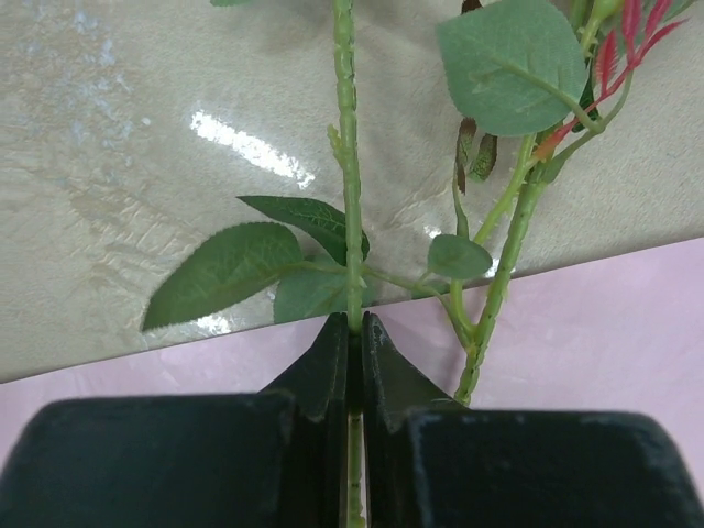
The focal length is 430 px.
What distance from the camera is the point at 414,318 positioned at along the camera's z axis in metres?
0.16

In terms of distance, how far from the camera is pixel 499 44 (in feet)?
0.35

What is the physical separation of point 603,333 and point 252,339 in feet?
0.42

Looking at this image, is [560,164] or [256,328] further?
[256,328]

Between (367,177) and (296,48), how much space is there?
0.05 metres

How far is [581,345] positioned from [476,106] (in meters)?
0.10

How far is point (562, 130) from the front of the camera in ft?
0.42

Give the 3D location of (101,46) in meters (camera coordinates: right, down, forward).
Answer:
(-0.095, -0.082, 0.156)

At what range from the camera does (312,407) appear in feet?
0.23

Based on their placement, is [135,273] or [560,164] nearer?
[560,164]

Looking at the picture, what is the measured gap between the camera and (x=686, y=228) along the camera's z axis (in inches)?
5.96

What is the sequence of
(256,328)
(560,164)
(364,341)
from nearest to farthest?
(364,341) < (560,164) < (256,328)

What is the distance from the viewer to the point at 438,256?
0.15 m

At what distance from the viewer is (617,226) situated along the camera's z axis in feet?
0.50

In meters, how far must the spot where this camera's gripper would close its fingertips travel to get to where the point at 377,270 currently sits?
0.02

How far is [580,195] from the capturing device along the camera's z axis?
15.2cm

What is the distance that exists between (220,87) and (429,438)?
15.7cm

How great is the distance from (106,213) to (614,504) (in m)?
0.18

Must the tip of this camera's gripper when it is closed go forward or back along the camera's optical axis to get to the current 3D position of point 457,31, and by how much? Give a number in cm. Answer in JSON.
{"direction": "back", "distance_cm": 4.1}

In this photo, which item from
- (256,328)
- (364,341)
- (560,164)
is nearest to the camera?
(364,341)

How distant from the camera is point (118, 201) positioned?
161mm

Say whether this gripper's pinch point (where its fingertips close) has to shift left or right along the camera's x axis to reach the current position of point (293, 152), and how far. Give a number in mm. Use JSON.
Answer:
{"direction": "left", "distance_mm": 23}

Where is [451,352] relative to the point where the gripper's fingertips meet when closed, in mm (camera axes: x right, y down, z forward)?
(35, 12, 9)

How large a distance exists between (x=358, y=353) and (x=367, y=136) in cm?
8.0

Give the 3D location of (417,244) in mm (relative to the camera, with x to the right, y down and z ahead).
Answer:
(20, -9, 157)

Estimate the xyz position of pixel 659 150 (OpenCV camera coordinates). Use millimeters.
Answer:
(105, -42, 150)
